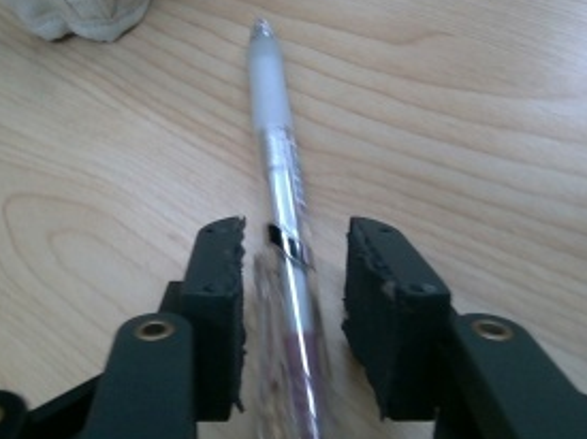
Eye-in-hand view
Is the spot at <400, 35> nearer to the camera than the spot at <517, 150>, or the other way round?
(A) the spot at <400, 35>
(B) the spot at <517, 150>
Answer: (B) the spot at <517, 150>
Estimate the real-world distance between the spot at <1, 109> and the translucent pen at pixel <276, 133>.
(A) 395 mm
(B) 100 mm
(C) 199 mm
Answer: (B) 100 mm
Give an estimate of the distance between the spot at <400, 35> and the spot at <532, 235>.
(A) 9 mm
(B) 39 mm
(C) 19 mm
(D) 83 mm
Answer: (D) 83 mm
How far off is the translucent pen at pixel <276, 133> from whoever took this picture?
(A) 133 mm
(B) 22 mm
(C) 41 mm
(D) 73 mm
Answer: (A) 133 mm
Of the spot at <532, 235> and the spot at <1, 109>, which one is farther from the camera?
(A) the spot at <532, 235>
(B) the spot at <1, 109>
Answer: (B) the spot at <1, 109>
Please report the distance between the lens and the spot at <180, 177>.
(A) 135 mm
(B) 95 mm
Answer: (A) 135 mm
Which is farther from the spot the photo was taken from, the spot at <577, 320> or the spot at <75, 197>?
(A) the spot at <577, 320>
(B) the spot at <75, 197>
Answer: (B) the spot at <75, 197>
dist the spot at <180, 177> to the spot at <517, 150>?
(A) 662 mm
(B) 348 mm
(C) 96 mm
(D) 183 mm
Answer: (C) 96 mm
